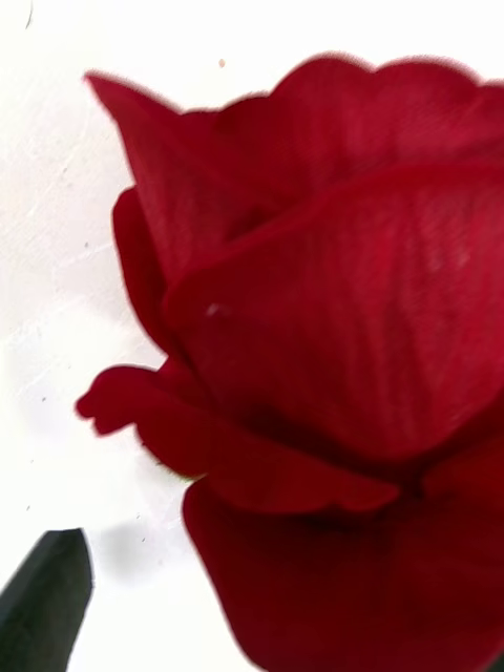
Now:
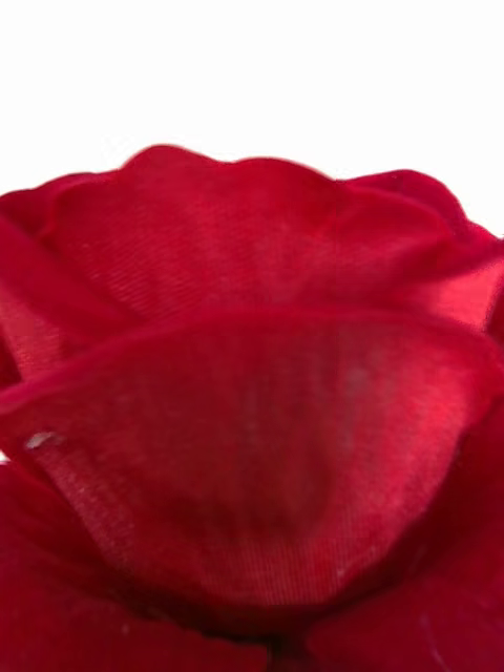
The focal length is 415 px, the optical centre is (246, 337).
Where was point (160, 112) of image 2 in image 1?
out of view
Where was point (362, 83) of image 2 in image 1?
out of view
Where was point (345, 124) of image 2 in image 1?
out of view
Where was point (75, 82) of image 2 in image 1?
out of view
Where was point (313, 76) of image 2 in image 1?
out of view
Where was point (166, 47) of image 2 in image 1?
out of view
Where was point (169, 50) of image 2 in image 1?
out of view
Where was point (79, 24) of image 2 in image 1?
out of view
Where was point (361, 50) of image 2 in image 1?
out of view
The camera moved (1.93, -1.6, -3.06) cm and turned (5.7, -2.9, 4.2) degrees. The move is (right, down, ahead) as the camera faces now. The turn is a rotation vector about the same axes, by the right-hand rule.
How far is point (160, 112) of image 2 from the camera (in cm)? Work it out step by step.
In image 1: out of view, so can't triangulate
Depth by eye ≈ 12.1 cm
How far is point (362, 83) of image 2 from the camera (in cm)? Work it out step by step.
In image 1: out of view, so can't triangulate
Depth by eye ≈ 11.0 cm
